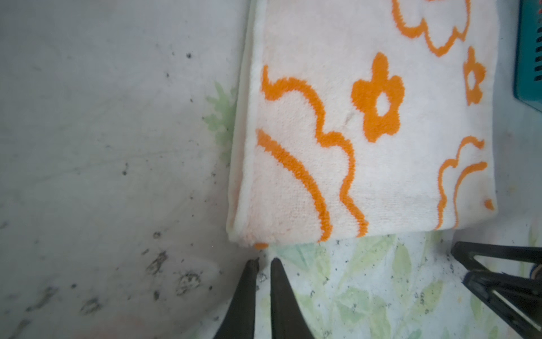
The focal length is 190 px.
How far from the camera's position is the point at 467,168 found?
0.17m

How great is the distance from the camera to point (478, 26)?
0.565 feet

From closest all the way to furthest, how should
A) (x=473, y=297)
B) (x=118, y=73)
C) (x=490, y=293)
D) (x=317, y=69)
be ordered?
1. (x=118, y=73)
2. (x=317, y=69)
3. (x=490, y=293)
4. (x=473, y=297)

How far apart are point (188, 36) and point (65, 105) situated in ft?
0.17

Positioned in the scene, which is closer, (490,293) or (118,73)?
(118,73)

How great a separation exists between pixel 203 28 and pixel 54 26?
0.05m

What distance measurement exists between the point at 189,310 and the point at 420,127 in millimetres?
177

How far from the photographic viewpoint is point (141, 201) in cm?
7.6

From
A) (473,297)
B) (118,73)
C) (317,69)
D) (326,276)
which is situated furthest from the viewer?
(473,297)

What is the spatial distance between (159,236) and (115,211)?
0.73 inches

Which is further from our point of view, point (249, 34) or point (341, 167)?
point (341, 167)

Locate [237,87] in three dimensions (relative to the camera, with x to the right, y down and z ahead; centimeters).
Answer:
(-1.2, -3.3, 8.9)

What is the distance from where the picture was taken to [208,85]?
8.4 cm

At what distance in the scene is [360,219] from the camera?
0.12 metres

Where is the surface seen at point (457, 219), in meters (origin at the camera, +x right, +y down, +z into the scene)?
(0.172, 0.047, 0.169)

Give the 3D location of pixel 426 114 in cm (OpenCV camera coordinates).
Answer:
(11.9, -3.3, 13.9)

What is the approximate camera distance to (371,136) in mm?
117

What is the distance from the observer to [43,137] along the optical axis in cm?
6.3

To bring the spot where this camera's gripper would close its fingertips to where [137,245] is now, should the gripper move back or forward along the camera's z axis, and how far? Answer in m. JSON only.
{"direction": "back", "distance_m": 0.018}

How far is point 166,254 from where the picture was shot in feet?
0.27

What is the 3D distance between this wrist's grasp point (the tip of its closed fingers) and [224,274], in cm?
1.9

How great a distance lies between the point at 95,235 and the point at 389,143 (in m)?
0.16

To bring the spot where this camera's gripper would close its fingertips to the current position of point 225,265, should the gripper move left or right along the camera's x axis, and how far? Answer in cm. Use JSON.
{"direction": "left", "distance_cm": 1.8}

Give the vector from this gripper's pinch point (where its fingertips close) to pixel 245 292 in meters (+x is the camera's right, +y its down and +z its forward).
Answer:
(-0.006, -0.005, -0.022)

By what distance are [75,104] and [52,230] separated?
4.1cm

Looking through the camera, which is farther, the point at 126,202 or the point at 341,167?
the point at 341,167

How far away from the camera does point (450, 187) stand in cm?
16.2
